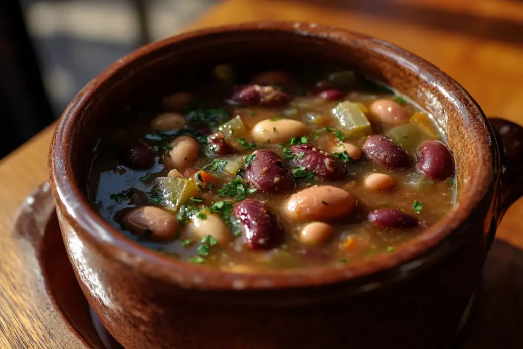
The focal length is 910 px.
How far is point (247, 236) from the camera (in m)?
0.25
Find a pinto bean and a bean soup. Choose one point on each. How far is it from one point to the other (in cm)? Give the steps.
Pinto bean: pixel (319, 203), depth ≈ 25.2 cm
Bean soup: pixel (272, 171), depth ≈ 26.3 cm
Gap in the image plane ≈ 1.6 cm
Depth gap = 26.3 - 25.2 = 1.1 cm
Straight-line distance = √(gap in the image plane² + depth gap²) = √(1.6² + 1.1²) = 1.9 cm
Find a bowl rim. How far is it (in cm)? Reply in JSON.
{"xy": [268, 279], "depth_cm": 20.7}
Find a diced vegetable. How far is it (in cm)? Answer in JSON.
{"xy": [175, 190], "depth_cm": 26.3}
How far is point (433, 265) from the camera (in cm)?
21.7
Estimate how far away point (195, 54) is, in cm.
30.2
